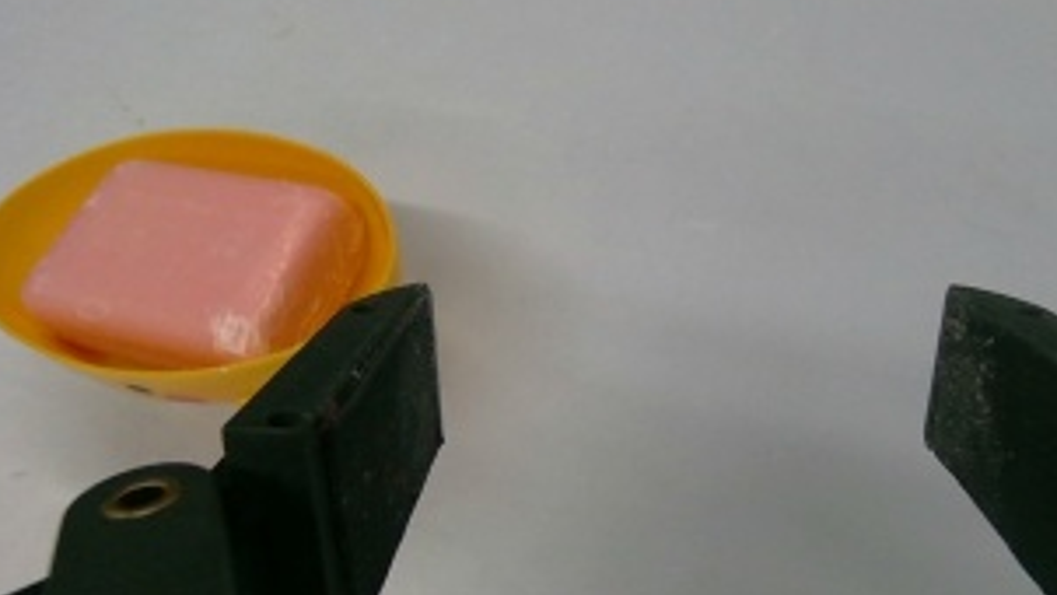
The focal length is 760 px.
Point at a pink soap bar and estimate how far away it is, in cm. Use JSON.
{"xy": [194, 274], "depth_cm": 18.6}
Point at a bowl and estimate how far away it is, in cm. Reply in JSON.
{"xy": [22, 229], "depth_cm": 21.4}
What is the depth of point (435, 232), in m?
0.255
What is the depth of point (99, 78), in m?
0.335
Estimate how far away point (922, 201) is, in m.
0.233
